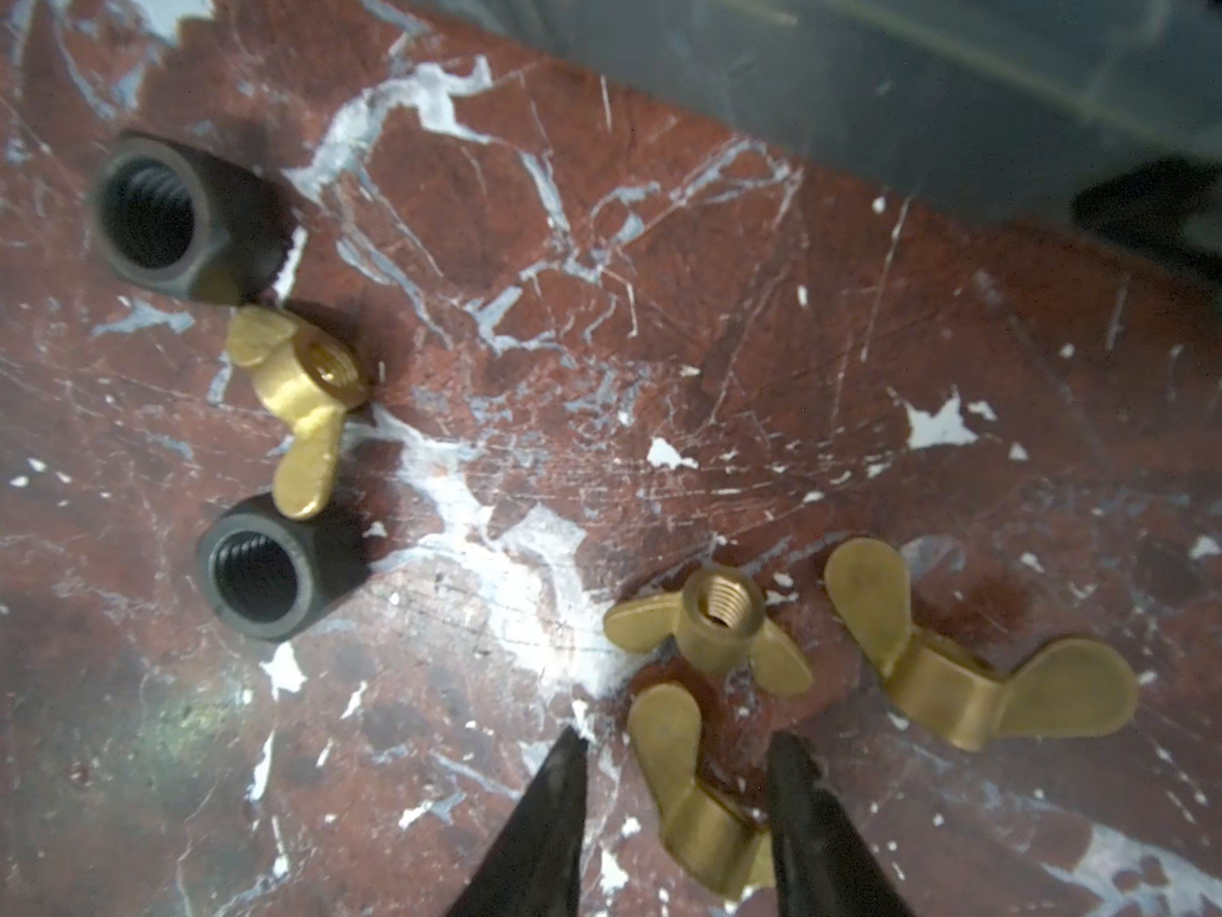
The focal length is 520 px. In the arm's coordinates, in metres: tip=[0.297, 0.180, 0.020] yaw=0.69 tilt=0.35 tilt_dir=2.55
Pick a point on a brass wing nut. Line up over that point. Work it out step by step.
Brass wing nut: at (1068, 695)
Going straight down, the gripper lands at: (667, 738)
Offset right in the picture ≈ 0.067 m
Offset up in the picture ≈ 0.016 m
Picture right, in the arm's axes = (cos(yaw), sin(yaw)) = (cos(0.69), sin(0.69)) = (0.771, 0.637)
Picture up, in the arm's axes = (-sin(yaw), cos(yaw)) = (-0.637, 0.771)
Move = offset right · picture right + offset up · picture up = 0.067 · (0.771, 0.637) + 0.016 · (-0.637, 0.771) = (0.041, 0.055) m
Goal = tip + move = (0.297, 0.180) + (0.041, 0.055) = (0.338, 0.235) m
Length of the move = √(0.041² + 0.055²) = 0.069 m
Lined up already (within 0.02 m)? 0.069 ≥ 0.02, so no
